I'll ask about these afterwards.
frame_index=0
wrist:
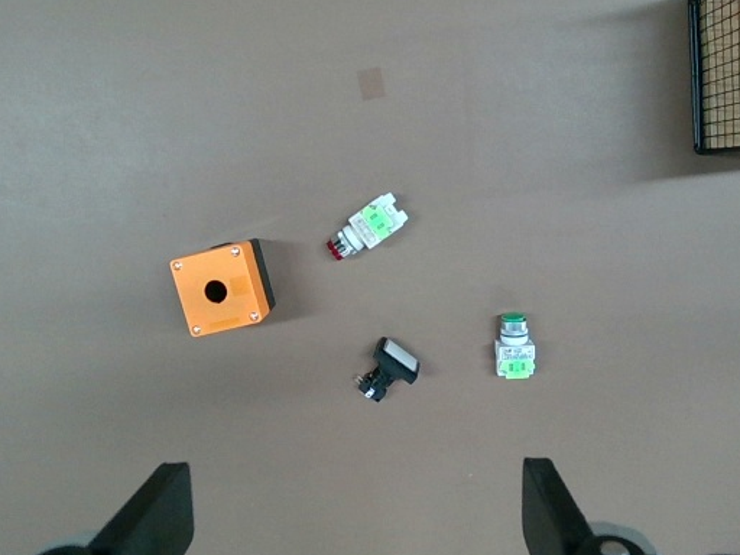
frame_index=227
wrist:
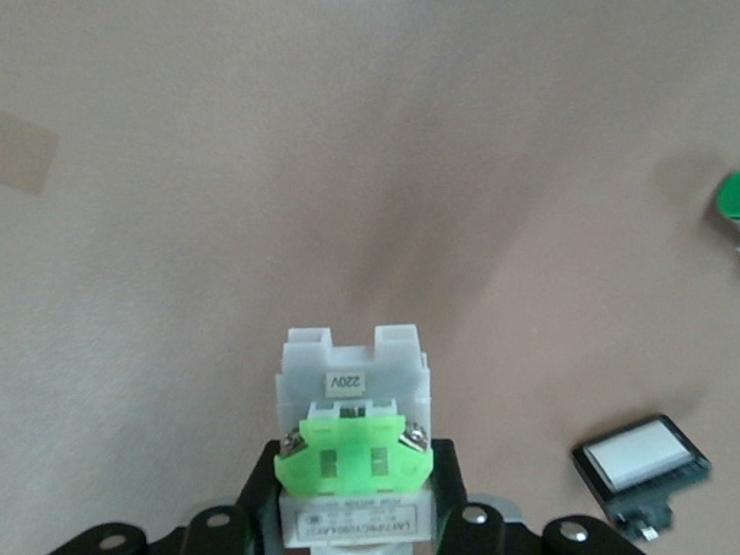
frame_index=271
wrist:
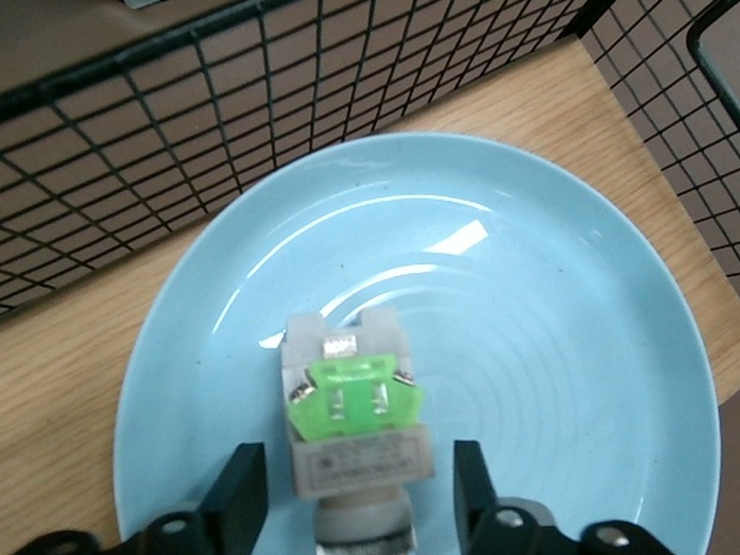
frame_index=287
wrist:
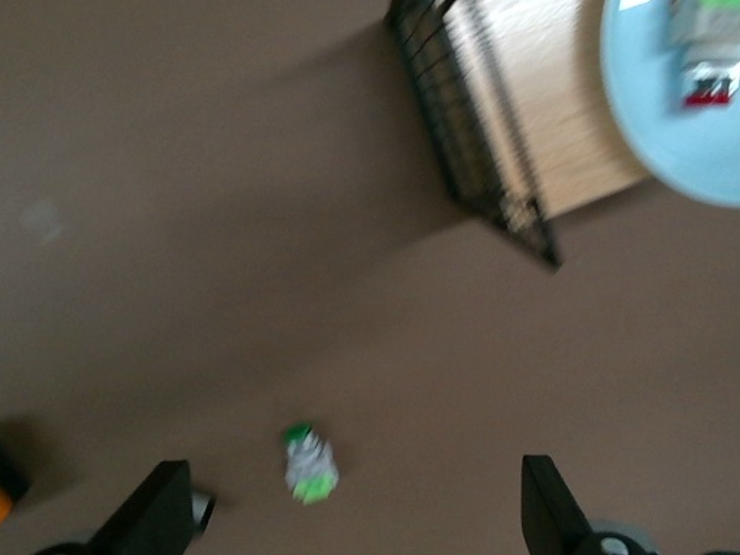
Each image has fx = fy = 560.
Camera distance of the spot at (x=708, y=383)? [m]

Approx. 0.528 m

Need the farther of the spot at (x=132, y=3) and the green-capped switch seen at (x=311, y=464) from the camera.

The green-capped switch seen at (x=311, y=464)

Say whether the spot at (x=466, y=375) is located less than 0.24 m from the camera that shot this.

No

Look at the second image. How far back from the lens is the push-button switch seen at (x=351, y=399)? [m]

Approx. 0.137 m

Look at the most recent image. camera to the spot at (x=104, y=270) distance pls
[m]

Approx. 0.479 m

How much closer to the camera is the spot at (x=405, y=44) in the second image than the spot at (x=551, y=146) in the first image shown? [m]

0.355 m

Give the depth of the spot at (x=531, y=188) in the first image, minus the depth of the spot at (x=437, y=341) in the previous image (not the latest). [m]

0.368 m

